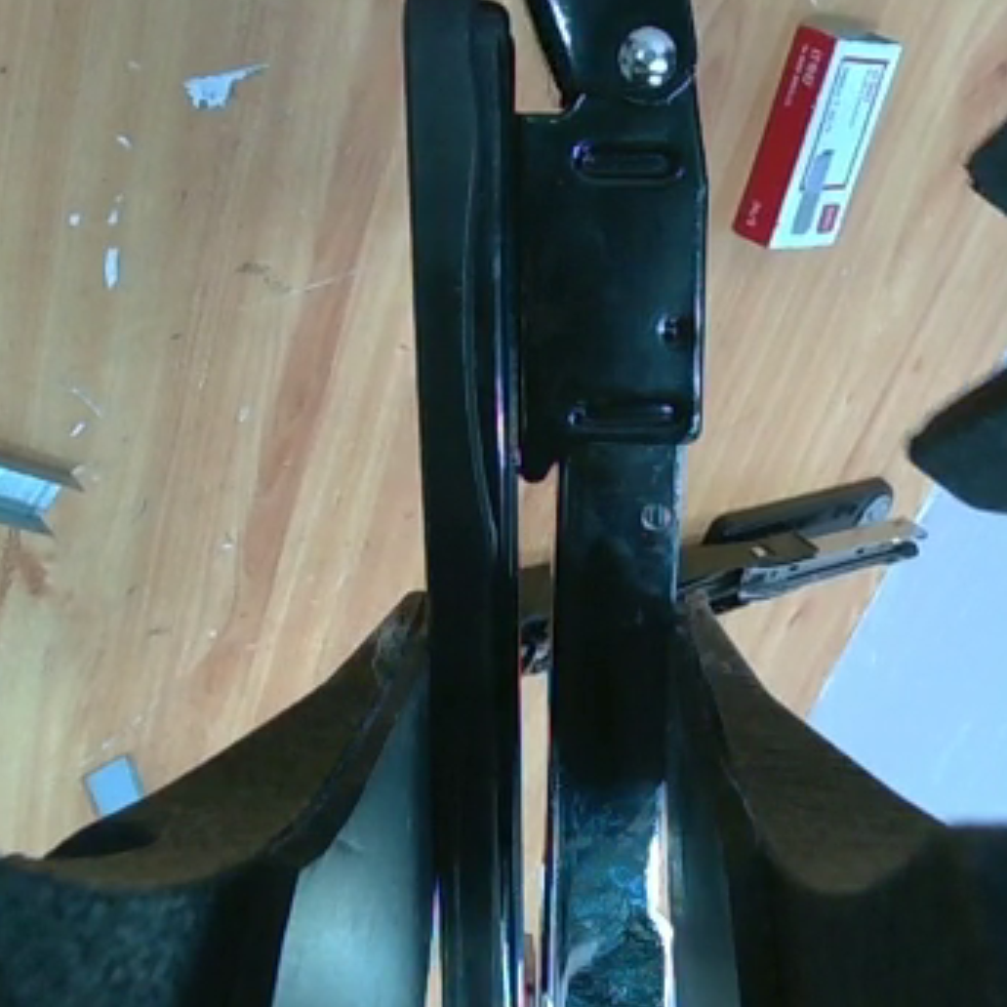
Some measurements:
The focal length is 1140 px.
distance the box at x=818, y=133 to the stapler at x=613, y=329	257 millimetres.
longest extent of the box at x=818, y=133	71 millimetres.
